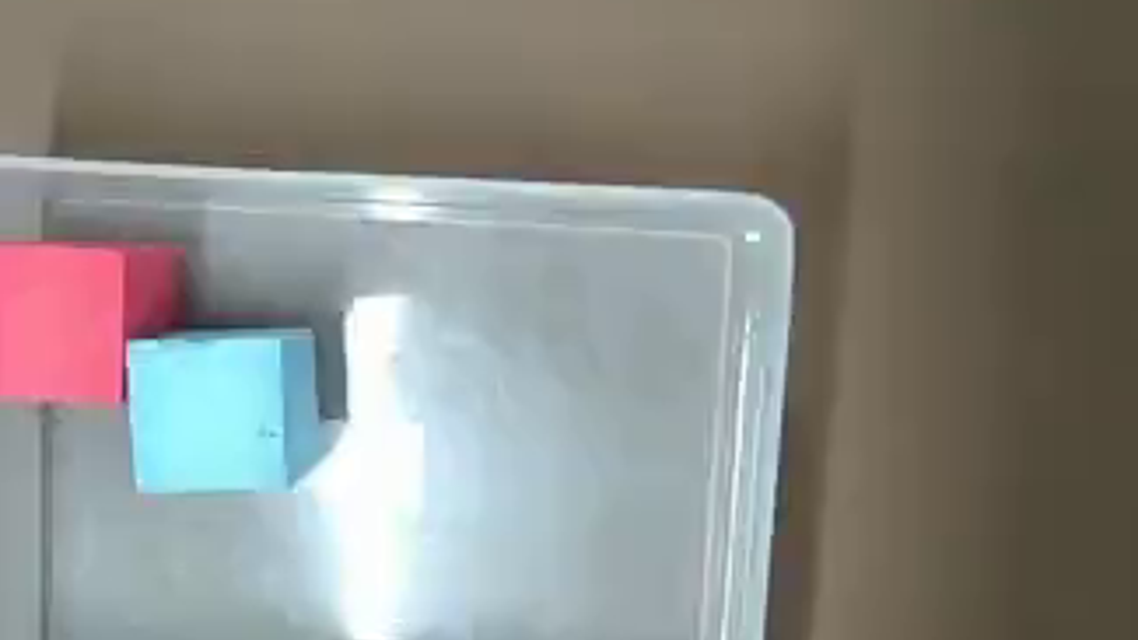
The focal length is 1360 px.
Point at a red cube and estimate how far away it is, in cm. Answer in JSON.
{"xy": [57, 323], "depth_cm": 52.2}
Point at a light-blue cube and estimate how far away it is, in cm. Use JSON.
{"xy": [225, 410], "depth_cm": 52.3}
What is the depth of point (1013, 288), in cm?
56.0
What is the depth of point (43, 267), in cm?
51.9
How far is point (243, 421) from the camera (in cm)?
52.3
